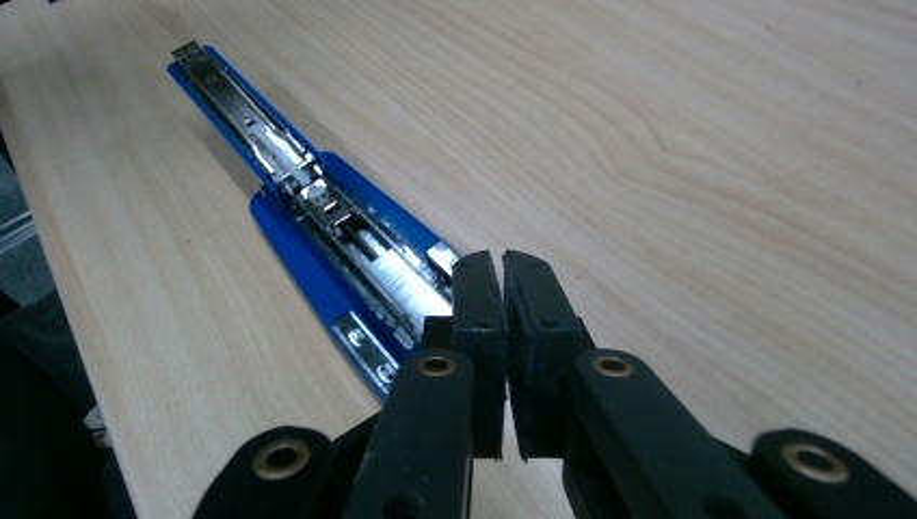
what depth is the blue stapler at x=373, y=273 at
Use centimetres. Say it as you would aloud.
sixteen centimetres
